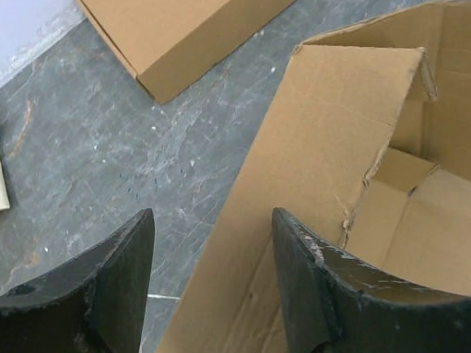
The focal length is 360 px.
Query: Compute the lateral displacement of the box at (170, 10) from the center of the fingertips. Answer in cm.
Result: left 4.3 centimetres
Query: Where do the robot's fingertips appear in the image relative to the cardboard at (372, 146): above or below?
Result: below
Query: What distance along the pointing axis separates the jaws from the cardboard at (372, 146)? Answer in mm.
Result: 17 millimetres
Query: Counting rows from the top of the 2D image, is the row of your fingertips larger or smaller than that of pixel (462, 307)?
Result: smaller
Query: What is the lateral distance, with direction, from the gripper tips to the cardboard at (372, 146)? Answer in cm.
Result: right 6.6 centimetres
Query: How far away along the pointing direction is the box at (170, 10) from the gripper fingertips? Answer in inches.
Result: 11.8 inches
